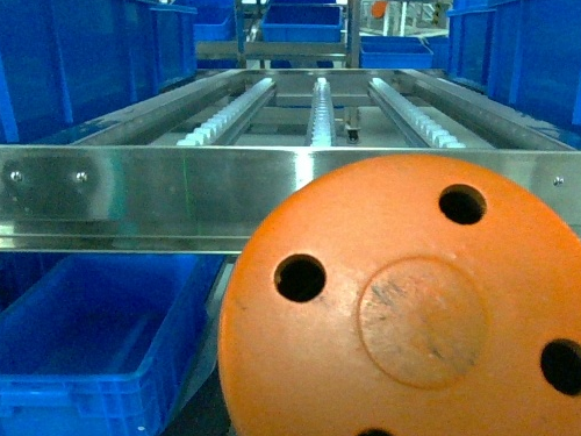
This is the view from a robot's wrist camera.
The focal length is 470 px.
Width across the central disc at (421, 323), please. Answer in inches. 0.8 inches
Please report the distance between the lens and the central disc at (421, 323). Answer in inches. 2.8 inches
